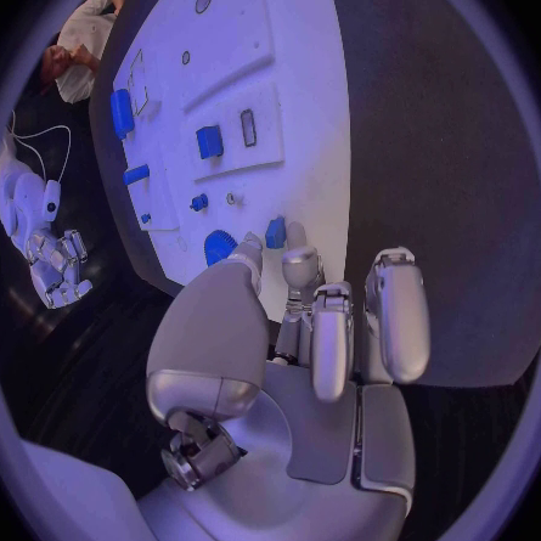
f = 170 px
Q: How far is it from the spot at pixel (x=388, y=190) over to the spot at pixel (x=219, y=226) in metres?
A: 0.185
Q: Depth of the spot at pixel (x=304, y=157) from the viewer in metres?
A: 0.119
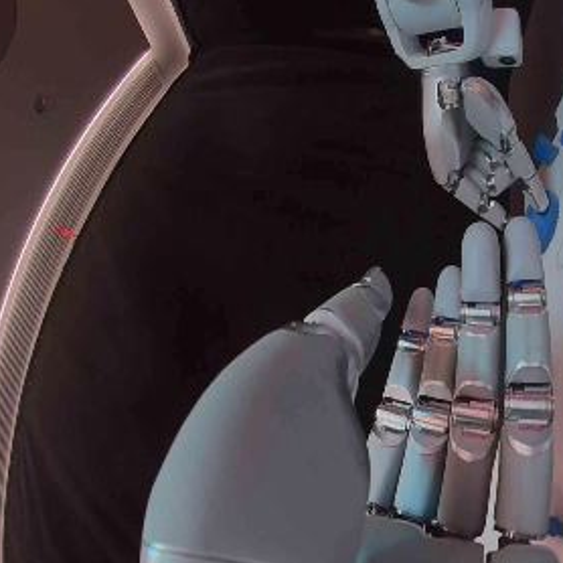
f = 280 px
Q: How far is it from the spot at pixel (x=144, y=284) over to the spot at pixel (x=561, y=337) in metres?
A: 1.022
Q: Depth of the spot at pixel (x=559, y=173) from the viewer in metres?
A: 0.191
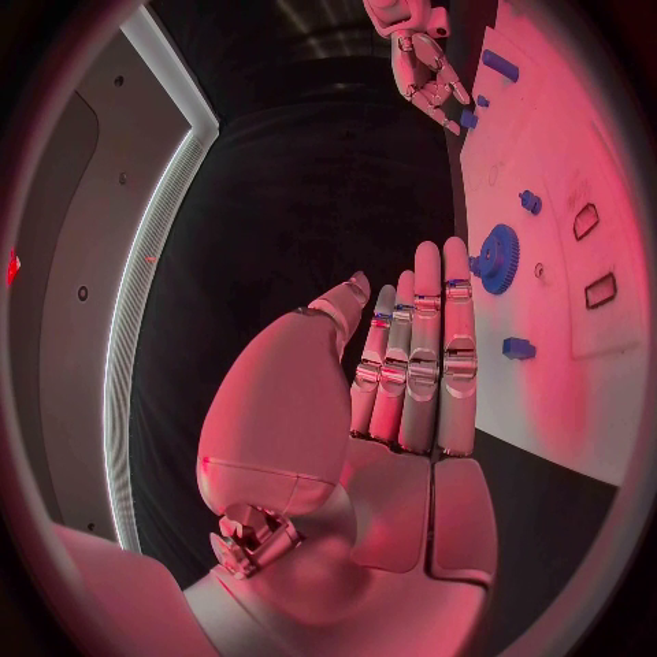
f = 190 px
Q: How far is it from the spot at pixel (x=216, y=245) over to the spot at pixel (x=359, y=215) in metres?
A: 0.688
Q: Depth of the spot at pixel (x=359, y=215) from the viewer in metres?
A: 0.679
